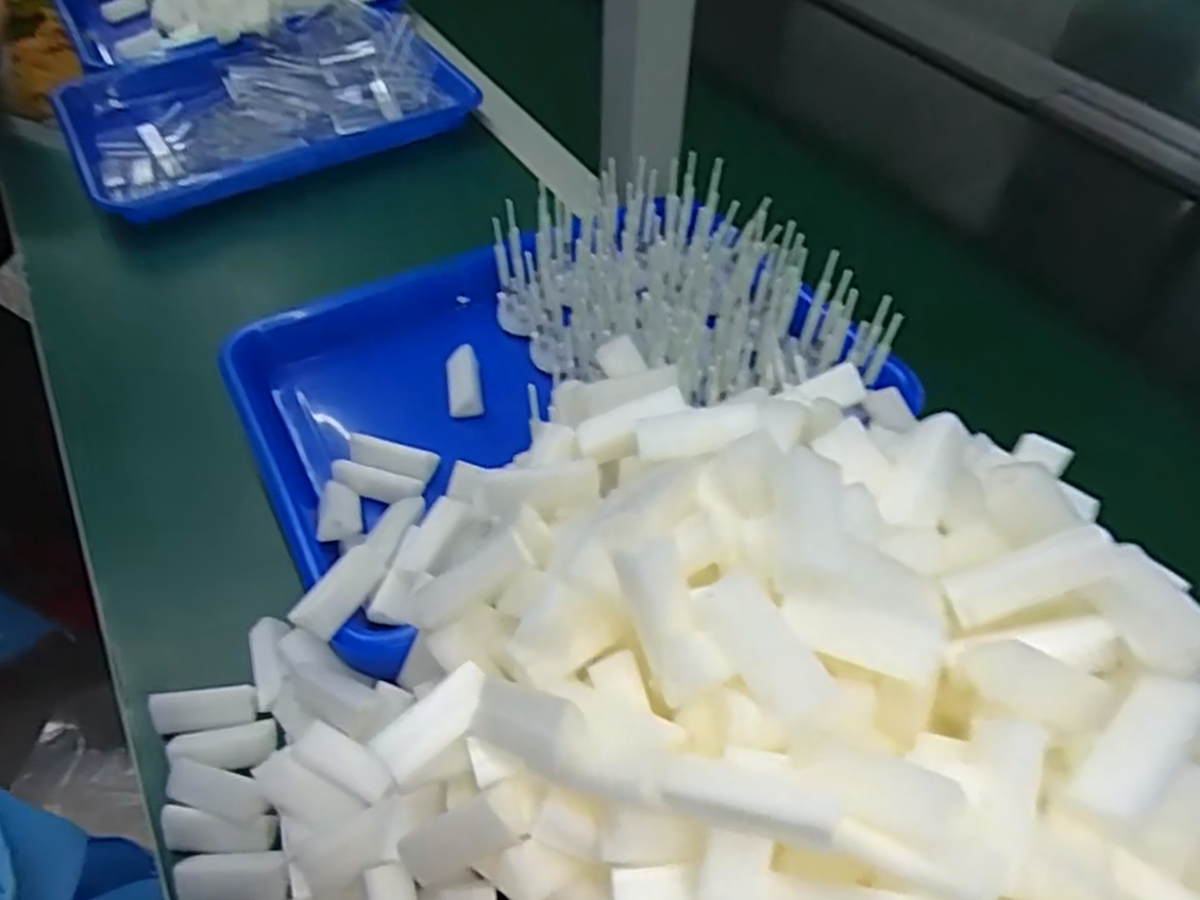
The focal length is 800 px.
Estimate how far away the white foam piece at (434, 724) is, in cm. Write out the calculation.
Endpoints: (383, 764), (485, 676)
Physical span ≈ 4.6 cm
Span in the image = √((485 − 383)² + (764 − 676)²) = 135 px
Depth = focal length × physical span ÷ span in the image = 800 × 4.6 ÷ 135 = 27.3 cm
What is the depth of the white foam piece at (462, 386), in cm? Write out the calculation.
Endpoints: (460, 345), (468, 418)
Physical span ≈ 4.3 cm
Span in the image = √((468 − 460)² + (418 − 345)²) = 73 px
Depth = focal length × physical span ÷ span in the image = 800 × 4.3 ÷ 73 = 47.1 cm
